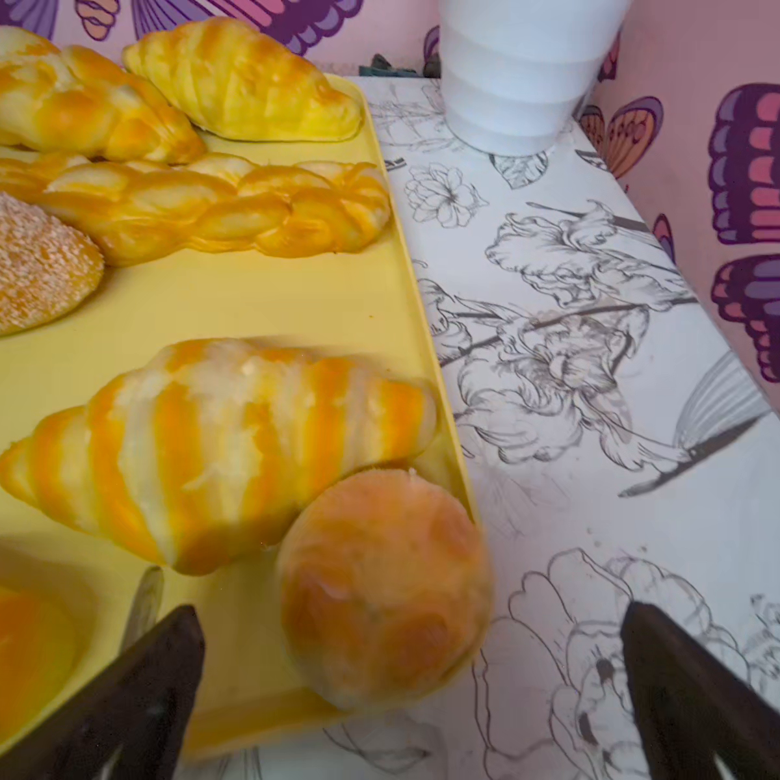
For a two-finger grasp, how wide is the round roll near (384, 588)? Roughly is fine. 7 centimetres or so.
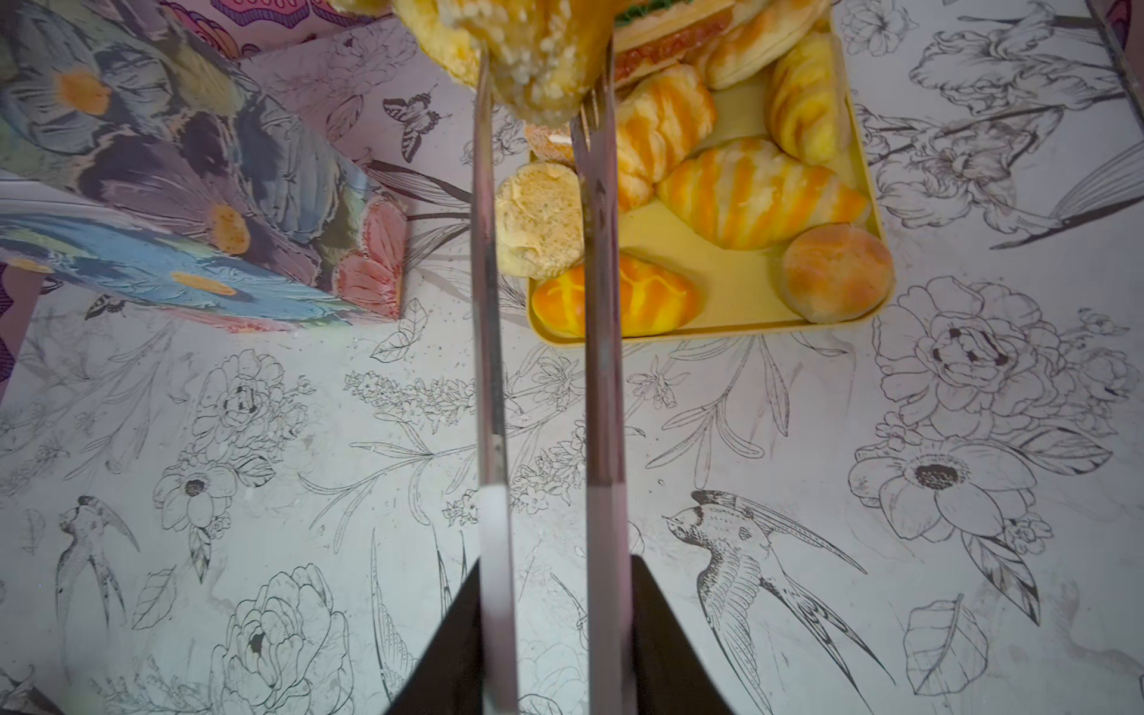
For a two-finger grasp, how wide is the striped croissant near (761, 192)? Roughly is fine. 8 centimetres or so.
